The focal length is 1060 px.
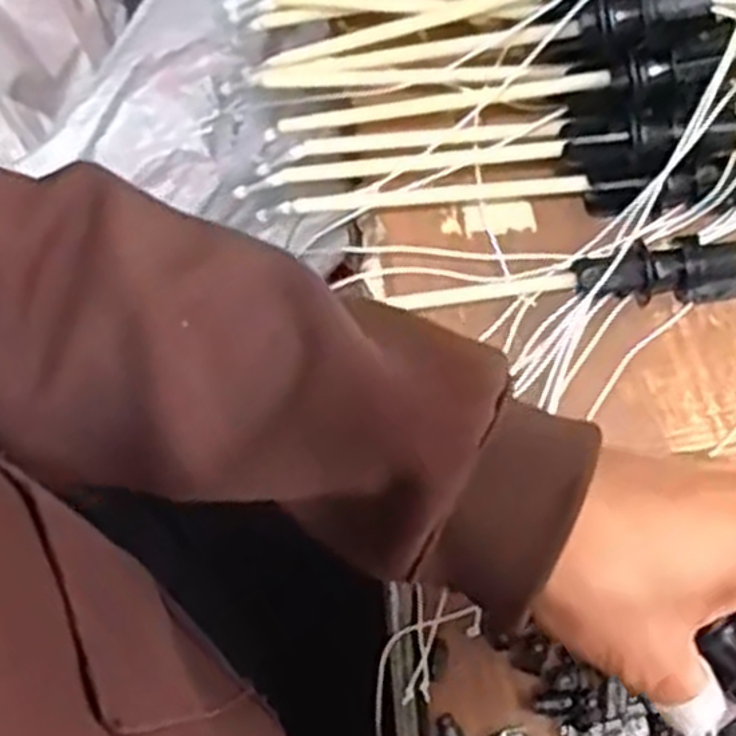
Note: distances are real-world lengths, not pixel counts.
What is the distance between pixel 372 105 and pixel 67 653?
0.848ft

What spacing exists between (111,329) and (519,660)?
0.20 meters

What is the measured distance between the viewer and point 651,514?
0.894 ft

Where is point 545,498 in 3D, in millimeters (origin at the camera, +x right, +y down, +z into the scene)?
(47, 34, 271)

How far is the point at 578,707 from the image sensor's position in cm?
38.2

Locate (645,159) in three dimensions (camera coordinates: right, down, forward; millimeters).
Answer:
(107, -79, 398)

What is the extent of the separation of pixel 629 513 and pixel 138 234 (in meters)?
0.15

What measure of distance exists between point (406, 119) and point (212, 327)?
173mm

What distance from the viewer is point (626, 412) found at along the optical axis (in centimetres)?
40.8

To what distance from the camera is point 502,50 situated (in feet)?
1.36

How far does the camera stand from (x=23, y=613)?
0.24m

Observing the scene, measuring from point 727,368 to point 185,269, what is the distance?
0.732 ft

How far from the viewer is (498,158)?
41.5 cm

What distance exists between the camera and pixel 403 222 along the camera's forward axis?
0.43 meters

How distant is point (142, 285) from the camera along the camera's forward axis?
287 mm

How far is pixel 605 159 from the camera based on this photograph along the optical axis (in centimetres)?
40.4

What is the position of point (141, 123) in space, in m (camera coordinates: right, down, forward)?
(-0.128, -0.141, 0.646)
